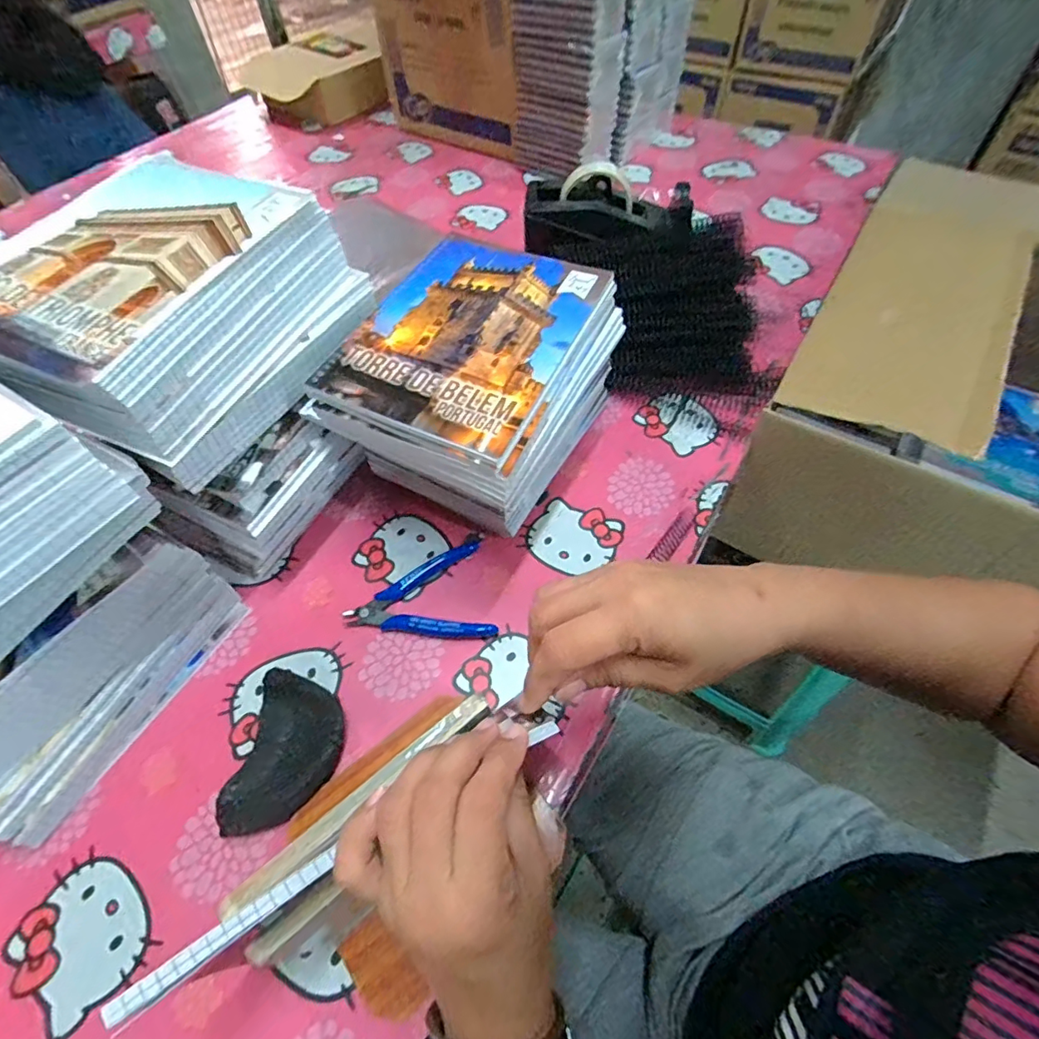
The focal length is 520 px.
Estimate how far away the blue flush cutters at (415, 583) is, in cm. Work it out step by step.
Edge pixels: (347, 624), (496, 625)
Real size ≈ 12.5 cm
Size in the image = √((496 − 347)² + (625 − 624)²) = 149 px
Depth = focal length × real size / size in the image = 520 × 12.5 / 149 = 43.6 cm
